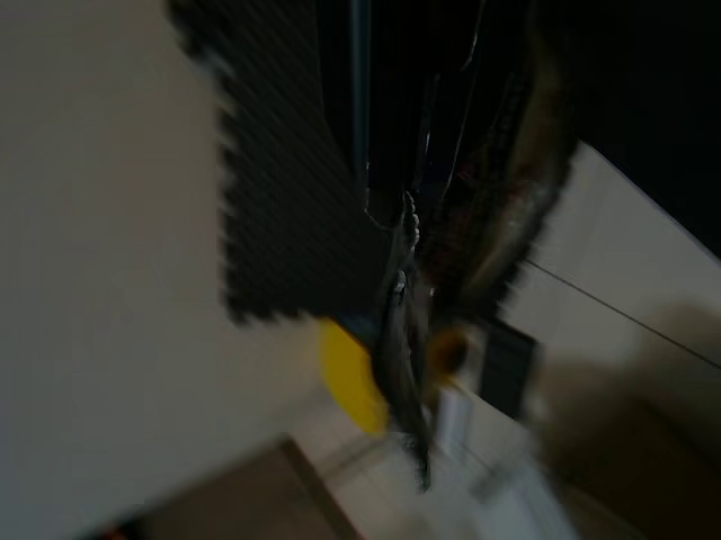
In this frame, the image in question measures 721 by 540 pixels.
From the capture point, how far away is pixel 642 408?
0.760m

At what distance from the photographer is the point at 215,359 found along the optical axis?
0.926 metres

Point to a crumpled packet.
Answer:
[514, 181]

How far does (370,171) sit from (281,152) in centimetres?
66.1

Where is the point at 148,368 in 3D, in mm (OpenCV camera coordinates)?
(-405, 171, 844)

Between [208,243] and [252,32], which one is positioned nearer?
[252,32]

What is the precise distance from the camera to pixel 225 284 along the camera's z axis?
0.852 metres

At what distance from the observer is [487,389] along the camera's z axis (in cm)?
103.1

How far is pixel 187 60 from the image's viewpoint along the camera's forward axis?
62.3 centimetres

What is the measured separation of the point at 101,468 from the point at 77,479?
0.044 m

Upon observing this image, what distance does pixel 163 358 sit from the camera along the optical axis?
0.852 meters

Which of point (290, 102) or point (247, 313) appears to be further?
point (247, 313)

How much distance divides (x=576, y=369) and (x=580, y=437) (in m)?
0.140

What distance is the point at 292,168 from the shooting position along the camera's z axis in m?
0.723

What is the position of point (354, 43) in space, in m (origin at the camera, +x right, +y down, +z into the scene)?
(-0.001, -0.034, 0.065)

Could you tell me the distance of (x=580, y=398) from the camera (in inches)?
33.99

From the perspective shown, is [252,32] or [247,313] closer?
[252,32]

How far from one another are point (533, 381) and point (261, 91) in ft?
2.477
